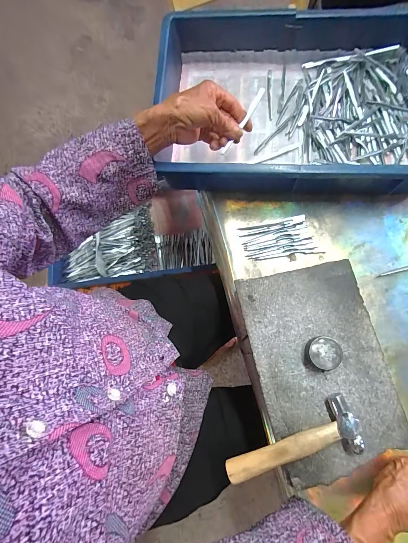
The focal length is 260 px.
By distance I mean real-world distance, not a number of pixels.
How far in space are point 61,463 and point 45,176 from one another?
0.947 ft

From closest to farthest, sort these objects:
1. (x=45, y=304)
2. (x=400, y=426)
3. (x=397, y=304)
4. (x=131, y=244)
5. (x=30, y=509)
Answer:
(x=30, y=509), (x=45, y=304), (x=400, y=426), (x=397, y=304), (x=131, y=244)

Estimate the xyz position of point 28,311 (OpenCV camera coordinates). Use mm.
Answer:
(-133, 32, 214)

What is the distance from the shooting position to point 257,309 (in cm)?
33.0

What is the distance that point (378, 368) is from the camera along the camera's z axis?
11.44 inches

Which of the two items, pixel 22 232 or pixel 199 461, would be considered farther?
pixel 199 461

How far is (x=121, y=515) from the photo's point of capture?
0.216 m

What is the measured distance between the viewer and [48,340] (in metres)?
0.213

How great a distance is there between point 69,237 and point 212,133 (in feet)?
0.802

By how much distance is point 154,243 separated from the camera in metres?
0.754

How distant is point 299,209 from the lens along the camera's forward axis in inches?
16.55

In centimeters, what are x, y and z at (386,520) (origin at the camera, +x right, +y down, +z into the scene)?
(18.8, 25.6, 24.0)

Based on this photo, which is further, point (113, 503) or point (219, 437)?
point (219, 437)

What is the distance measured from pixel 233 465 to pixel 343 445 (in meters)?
0.125

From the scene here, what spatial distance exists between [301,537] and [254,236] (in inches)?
14.54

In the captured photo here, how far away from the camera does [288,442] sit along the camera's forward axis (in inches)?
10.74

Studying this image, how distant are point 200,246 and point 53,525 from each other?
60.2 cm

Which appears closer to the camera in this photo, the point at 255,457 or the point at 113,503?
the point at 113,503

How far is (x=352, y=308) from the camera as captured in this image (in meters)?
0.313

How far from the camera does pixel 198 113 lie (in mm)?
340

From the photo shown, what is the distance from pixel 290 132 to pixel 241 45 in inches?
7.89

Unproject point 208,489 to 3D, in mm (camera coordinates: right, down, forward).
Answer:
(10, 345, 396)

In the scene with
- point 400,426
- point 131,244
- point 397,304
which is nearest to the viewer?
point 400,426
